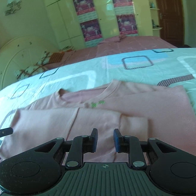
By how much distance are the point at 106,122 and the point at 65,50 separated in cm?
230.4

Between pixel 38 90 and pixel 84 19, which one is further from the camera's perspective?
pixel 84 19

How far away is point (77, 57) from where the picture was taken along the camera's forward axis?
1517 millimetres

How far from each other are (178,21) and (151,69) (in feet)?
10.44

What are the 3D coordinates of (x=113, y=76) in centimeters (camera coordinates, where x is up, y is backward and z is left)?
(6.5, -33.8, -4.6)

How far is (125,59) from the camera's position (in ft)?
1.35

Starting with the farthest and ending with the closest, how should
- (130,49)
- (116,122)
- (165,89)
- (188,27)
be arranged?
(188,27), (130,49), (165,89), (116,122)

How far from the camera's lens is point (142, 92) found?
249 millimetres

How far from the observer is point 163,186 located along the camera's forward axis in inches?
1.27

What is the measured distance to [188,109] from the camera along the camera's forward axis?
0.572 ft

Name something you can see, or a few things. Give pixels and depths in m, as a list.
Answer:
- sheet (181, 63): 0.306 m

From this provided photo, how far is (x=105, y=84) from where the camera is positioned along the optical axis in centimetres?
30.7

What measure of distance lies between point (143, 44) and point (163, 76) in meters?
1.18

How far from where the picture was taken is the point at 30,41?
132.0 centimetres

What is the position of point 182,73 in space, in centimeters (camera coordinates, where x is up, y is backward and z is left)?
(7.8, -26.7, -25.3)

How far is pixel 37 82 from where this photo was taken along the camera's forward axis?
488 millimetres

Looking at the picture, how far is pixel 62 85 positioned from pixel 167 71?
0.35 meters

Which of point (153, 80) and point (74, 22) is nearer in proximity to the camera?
point (153, 80)
